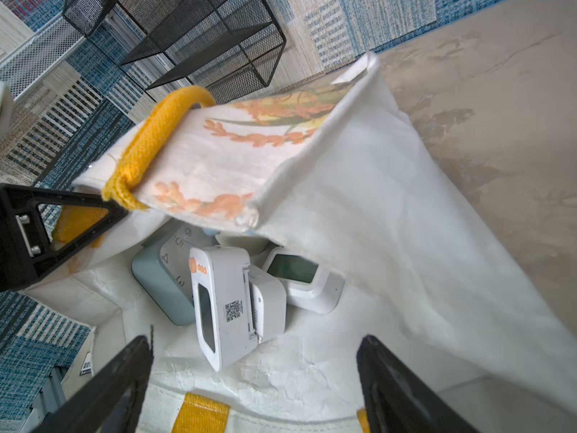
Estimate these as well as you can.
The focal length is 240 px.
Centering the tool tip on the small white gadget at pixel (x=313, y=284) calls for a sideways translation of 2.1 in to the right.
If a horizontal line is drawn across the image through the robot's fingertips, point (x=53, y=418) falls below it.
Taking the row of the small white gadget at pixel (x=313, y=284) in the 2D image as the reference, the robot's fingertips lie below it.
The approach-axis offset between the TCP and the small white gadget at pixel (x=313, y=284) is 4.6 in.
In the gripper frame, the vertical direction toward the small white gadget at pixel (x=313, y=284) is down.
